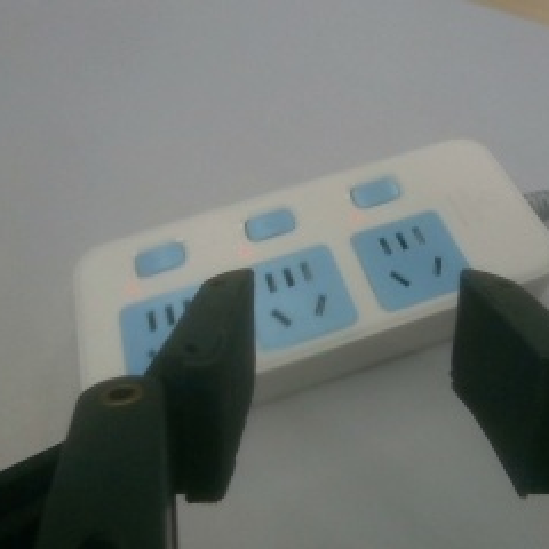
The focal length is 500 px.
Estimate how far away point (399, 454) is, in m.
0.168
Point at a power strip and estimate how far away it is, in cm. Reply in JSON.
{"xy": [357, 243], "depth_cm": 17.9}
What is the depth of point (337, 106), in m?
0.265
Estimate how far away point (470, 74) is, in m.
0.272
